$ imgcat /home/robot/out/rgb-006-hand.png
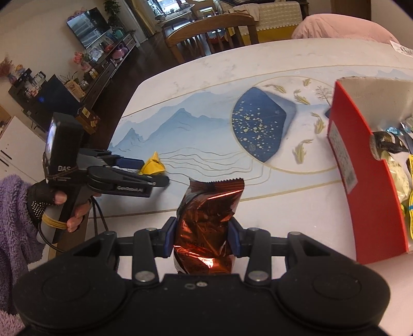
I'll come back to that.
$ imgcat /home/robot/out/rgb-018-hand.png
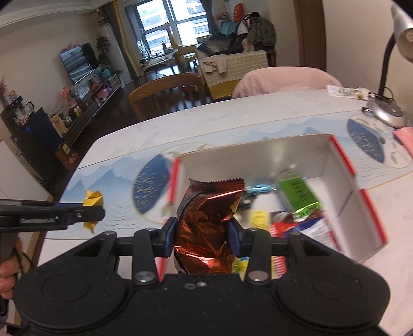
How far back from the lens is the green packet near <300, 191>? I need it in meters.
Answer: Approximately 0.28 metres.
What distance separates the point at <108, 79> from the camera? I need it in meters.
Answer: Approximately 3.33 metres.
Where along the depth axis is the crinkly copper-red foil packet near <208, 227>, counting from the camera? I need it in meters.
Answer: Approximately 0.12 metres.
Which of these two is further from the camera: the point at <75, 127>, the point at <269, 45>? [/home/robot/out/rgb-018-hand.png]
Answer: The point at <75, 127>.
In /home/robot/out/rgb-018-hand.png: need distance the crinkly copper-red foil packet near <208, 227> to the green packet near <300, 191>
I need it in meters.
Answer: Approximately 0.22 metres.
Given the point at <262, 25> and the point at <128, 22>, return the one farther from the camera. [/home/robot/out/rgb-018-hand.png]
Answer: The point at <128, 22>.
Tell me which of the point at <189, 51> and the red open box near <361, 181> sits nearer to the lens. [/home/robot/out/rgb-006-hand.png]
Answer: The red open box near <361, 181>.
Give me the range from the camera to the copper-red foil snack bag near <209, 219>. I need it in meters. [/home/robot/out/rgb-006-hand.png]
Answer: Approximately 0.12 metres.
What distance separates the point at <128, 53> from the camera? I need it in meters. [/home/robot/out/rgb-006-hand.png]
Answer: Approximately 3.05 metres.
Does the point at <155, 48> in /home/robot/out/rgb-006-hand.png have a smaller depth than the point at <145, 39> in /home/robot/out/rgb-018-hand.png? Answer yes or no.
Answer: Yes.
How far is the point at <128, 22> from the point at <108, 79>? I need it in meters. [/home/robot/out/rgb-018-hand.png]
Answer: Approximately 1.75 metres.
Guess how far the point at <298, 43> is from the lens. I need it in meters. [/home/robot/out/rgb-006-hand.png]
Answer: Approximately 0.42 metres.
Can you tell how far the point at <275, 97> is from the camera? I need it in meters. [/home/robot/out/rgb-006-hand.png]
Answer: Approximately 0.34 metres.
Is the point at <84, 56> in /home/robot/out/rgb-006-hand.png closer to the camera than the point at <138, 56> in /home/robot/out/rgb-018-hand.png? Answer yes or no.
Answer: Yes.
